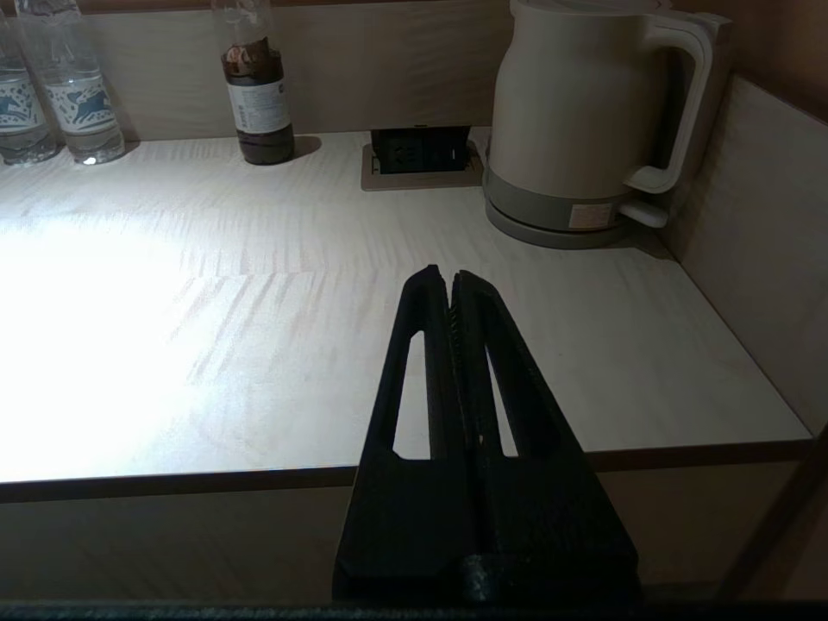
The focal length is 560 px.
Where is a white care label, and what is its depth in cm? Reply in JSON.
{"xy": [259, 104], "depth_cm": 61.0}
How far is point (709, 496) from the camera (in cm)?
34.9
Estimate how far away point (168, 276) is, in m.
0.477
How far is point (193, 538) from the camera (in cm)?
34.8
